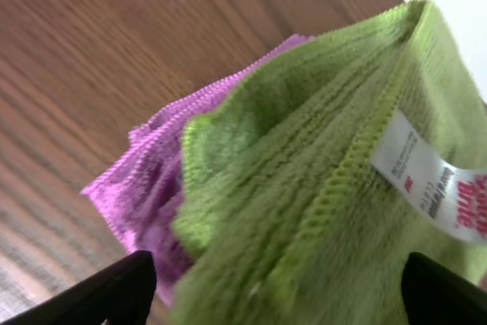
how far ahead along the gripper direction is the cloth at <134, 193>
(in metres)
0.062 m
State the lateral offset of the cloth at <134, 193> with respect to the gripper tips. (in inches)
left 2.9 in
